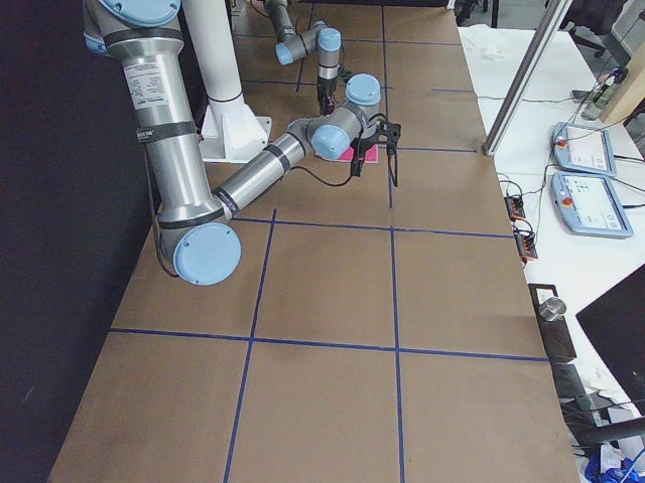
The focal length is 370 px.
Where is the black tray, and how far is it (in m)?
(555, 339), 1.061 m
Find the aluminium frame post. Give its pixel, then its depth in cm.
(551, 18), 102.3 cm
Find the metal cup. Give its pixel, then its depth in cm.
(553, 308), 109.6 cm
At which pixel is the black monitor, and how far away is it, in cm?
(614, 325), 89.0 cm
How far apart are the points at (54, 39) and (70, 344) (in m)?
0.77
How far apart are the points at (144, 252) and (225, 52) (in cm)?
66.8
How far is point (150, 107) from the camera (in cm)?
58.2
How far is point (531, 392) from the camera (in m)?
0.94
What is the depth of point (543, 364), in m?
0.98
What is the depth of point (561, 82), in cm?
191.5
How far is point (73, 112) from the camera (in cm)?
92.2
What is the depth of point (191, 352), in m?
1.00
